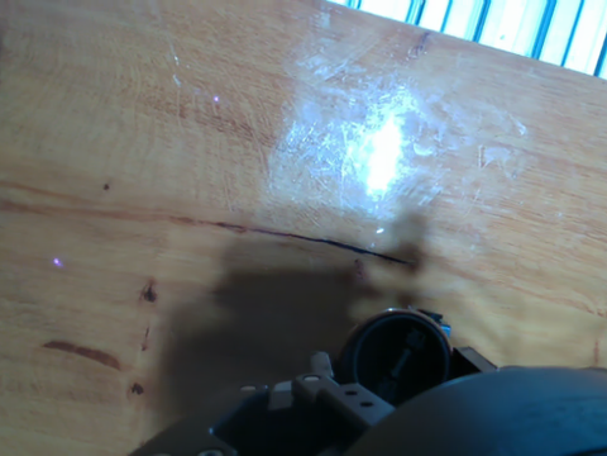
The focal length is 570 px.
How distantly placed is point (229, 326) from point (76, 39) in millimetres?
242

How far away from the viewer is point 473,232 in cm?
42.6

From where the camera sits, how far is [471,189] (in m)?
0.42

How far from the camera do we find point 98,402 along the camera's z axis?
0.44 m

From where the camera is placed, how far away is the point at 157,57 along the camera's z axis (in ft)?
1.39

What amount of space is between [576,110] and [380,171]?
0.482 ft

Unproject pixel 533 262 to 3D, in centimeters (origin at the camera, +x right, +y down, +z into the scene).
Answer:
(16.9, 2.6, 42.6)

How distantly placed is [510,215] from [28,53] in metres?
0.38

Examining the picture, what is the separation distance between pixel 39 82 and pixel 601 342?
460 millimetres

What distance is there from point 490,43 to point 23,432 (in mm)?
460

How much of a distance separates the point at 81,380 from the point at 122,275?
88mm

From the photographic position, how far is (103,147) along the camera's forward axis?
0.43m

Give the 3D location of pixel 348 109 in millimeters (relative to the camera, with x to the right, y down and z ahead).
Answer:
(33, -87, 423)

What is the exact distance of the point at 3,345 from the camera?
0.44m

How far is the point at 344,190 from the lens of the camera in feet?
1.40

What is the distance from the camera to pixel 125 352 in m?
0.44

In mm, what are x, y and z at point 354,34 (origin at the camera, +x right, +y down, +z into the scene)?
(37, -141, 420)

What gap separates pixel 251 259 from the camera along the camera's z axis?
43.2cm
